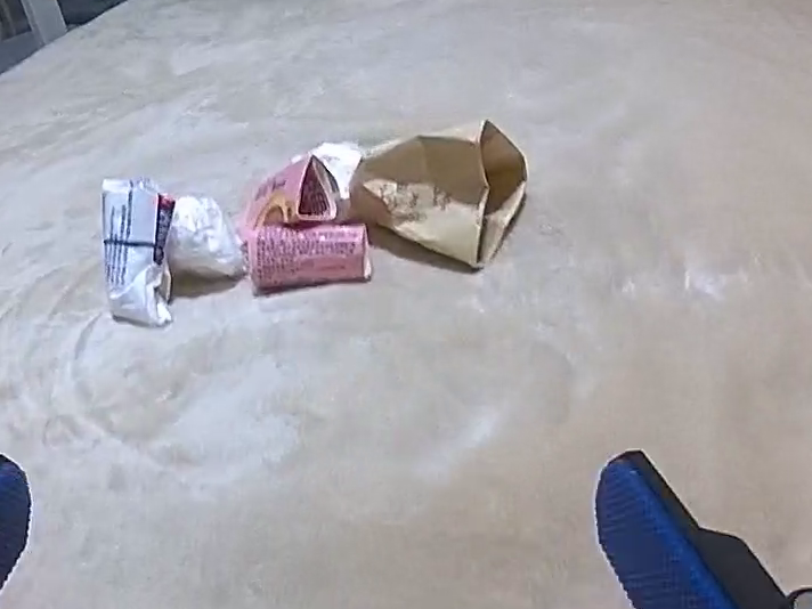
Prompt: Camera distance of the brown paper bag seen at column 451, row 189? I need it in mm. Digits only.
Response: 378

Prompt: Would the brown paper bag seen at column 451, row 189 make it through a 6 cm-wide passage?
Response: no

